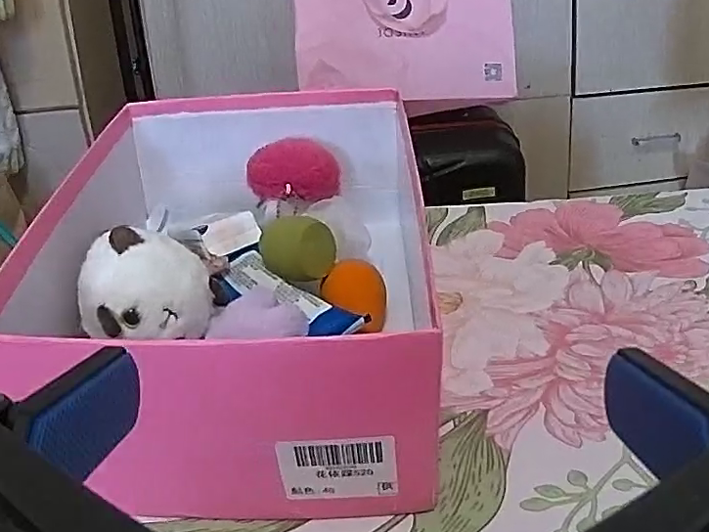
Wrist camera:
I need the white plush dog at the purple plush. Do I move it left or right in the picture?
Right.
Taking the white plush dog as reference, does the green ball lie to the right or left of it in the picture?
Right.
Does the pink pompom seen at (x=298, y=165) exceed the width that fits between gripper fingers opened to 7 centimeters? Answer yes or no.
No.
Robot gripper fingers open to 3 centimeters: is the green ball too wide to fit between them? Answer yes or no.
Yes.
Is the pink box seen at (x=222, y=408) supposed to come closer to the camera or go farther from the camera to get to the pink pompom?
Farther.
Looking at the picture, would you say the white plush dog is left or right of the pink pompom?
Left.
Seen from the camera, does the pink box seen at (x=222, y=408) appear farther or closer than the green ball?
Closer.
